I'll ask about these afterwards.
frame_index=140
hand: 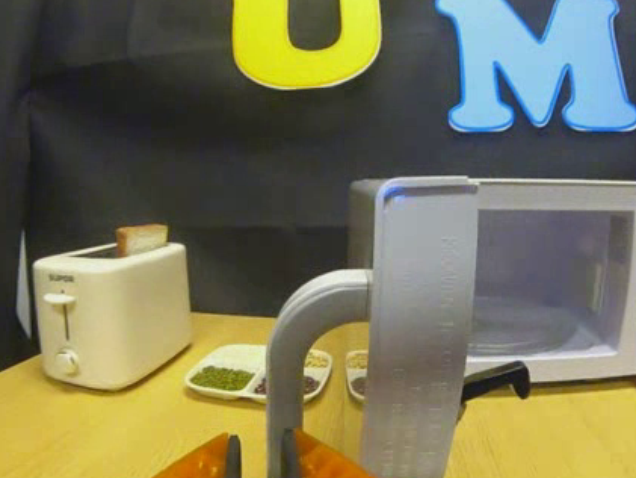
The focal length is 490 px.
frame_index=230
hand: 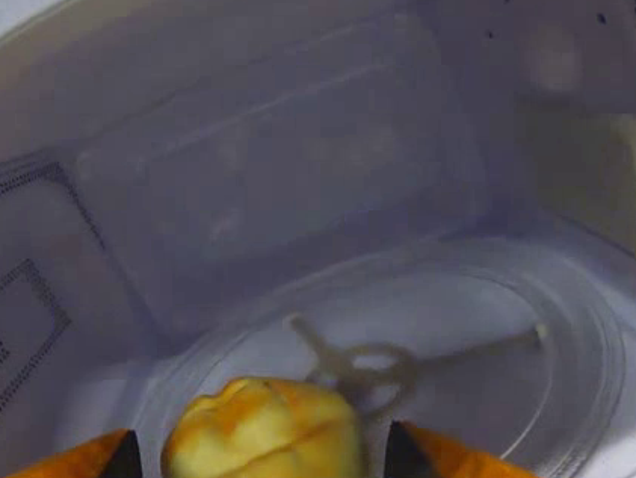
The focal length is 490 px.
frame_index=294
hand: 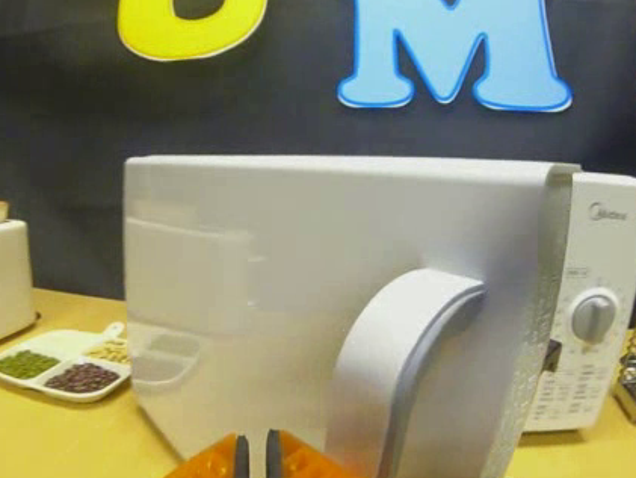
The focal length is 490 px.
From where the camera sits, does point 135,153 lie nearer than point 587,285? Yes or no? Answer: No
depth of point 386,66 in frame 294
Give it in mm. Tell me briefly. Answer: 659 millimetres, roughly.
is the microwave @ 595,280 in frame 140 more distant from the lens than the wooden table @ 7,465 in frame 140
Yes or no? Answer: Yes
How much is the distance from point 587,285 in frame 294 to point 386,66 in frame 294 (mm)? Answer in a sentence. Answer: It comes to 474 millimetres.
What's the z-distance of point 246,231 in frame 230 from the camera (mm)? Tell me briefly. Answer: 310 millimetres, roughly.
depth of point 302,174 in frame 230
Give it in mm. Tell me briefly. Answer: Around 298 millimetres.
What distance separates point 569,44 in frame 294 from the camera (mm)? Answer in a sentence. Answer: That's 609 millimetres.
